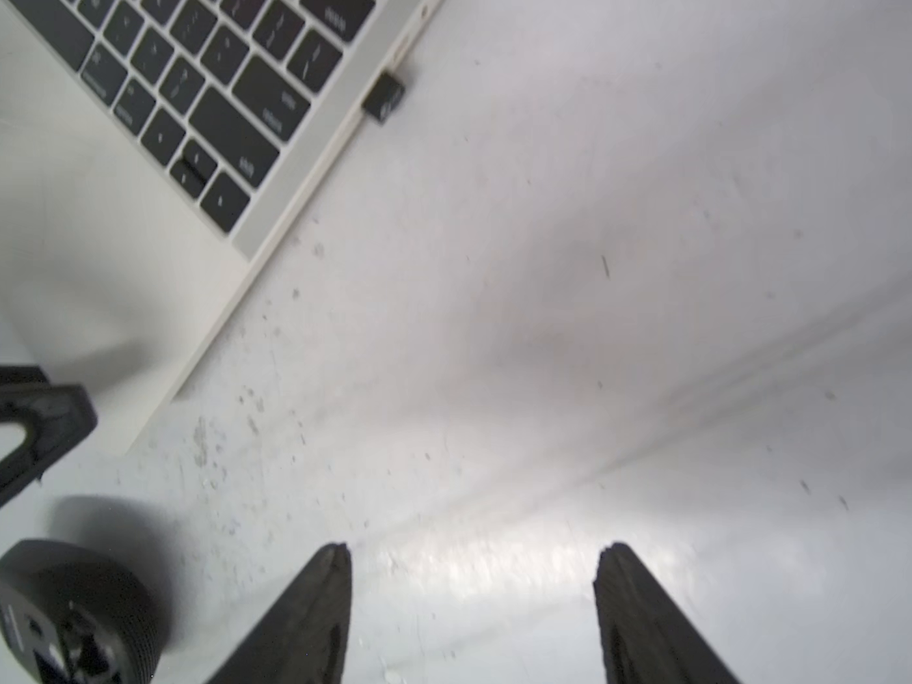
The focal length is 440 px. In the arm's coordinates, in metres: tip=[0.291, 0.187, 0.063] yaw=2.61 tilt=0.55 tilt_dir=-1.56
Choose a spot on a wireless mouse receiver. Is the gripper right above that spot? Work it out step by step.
Wireless mouse receiver: pixel (384, 96)
Spot straight below the gripper: (524, 484)
Error right in the image ≈ -0.048 m
Error up in the image ≈ 0.120 m
Image right, in the arm's axes = (cos(yaw), sin(yaw)) = (cos(2.61), sin(2.61)) = (-0.862, 0.507)
Image up, in the arm's axes = (-sin(yaw), cos(yaw)) = (-0.507, -0.862)
Move = error right × image right + error up × image up = -0.048 × (-0.862, 0.507) + 0.120 × (-0.507, -0.862) = (-0.019, -0.128) m
Goal = tip + move = (0.291, 0.187) + (-0.019, -0.128) = (0.272, 0.059) m
Distance to move = √((-0.019)² + (-0.128)²) = 0.129 m
Lined up (within 0.02 m)? 0.129 ≥ 0.02, so no
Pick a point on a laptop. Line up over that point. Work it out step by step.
Laptop: pixel (89, 211)
Spot straight below the gripper: (524, 484)
Error right in the image ≈ -0.189 m
Error up in the image ≈ 0.093 m
Image right, in the arm's axes = (cos(yaw), sin(yaw)) = (cos(2.61), sin(2.61)) = (-0.862, 0.507)
Image up, in the arm's axes = (-sin(yaw), cos(yaw)) = (-0.507, -0.862)
Move = error right × image right + error up × image up = -0.189 × (-0.862, 0.507) + 0.093 × (-0.507, -0.862) = (0.116, -0.176) m
Goal = tip + move = (0.291, 0.187) + (0.116, -0.176) = (0.407, 0.011) m
Distance to move = √(0.116² + (-0.176)²) = 0.211 m
Lined up already (within 0.02 m)? 0.211 ≥ 0.02, so no
